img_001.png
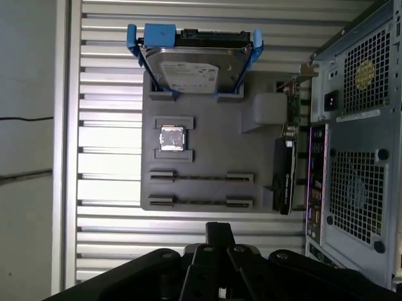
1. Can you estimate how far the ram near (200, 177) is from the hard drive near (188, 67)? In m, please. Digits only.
0.163
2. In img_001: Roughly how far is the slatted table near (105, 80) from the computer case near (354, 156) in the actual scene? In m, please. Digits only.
0.339
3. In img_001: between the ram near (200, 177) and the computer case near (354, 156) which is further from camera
ram
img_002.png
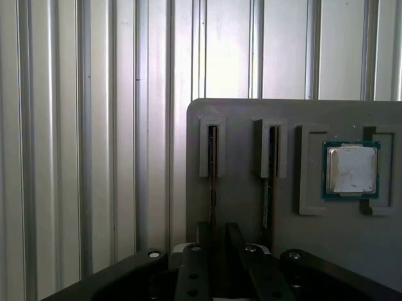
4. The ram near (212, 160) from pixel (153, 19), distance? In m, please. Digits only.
0.105
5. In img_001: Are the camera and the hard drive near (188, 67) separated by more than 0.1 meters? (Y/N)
Y
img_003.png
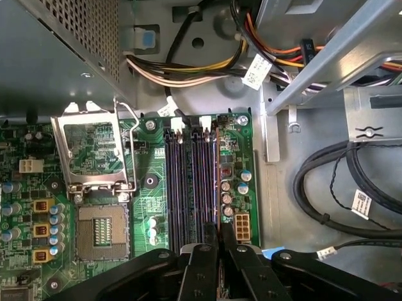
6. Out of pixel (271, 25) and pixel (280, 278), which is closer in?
pixel (280, 278)
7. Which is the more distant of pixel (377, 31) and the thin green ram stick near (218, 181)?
thin green ram stick near (218, 181)
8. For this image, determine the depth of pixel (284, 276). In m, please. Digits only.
0.099
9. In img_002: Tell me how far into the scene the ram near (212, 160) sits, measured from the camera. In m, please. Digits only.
0.156
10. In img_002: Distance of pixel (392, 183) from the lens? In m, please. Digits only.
0.161
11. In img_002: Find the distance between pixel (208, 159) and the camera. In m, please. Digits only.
0.156
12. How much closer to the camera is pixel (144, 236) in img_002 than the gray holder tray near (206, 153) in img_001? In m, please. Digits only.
0.186
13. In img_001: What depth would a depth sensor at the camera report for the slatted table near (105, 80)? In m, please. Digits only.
0.371
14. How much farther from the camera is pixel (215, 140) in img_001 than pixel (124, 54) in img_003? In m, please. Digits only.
0.180
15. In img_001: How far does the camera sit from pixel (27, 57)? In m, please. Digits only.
1.198
